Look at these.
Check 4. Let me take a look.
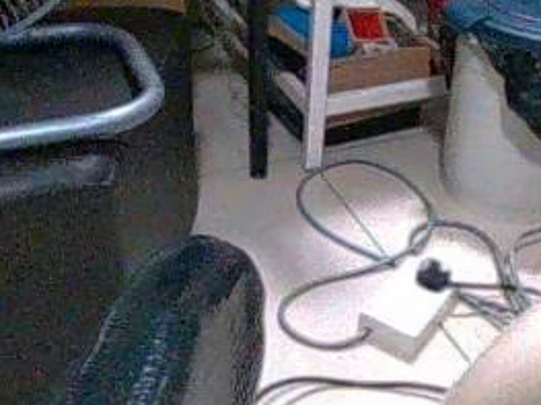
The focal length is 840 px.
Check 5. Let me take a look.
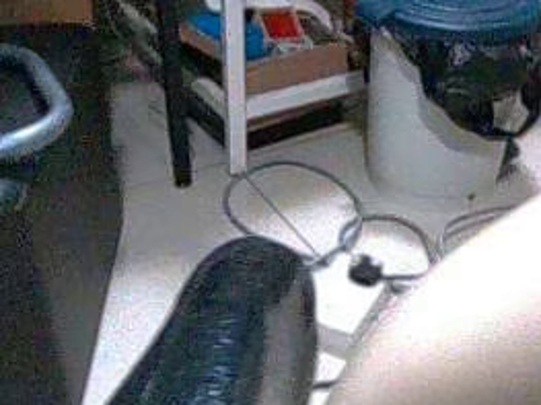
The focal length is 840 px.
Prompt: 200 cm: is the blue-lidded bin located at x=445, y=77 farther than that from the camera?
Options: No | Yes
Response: No

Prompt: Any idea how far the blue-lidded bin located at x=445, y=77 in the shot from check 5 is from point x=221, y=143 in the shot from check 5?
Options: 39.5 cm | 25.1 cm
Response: 39.5 cm

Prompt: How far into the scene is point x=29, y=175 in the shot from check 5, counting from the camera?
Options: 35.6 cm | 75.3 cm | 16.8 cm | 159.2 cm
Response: 75.3 cm

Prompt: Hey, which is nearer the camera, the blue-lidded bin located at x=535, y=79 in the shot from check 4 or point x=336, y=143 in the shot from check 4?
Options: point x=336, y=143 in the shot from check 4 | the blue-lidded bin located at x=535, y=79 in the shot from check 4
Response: the blue-lidded bin located at x=535, y=79 in the shot from check 4

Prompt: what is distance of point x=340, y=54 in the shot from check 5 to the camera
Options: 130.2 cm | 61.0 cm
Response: 130.2 cm

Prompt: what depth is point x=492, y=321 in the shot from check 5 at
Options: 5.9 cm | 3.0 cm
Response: 5.9 cm

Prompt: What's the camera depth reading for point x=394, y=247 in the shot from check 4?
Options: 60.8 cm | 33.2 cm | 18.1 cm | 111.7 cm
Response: 111.7 cm

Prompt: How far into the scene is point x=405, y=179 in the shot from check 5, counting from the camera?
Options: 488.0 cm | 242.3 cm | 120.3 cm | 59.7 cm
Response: 120.3 cm

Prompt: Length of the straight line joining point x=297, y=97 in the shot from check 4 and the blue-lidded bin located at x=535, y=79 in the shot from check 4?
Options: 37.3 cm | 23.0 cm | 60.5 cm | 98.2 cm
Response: 37.3 cm

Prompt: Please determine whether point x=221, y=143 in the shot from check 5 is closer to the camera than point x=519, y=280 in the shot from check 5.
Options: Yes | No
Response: No

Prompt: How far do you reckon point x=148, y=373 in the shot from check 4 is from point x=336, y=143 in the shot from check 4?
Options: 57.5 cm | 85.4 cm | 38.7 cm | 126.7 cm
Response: 126.7 cm

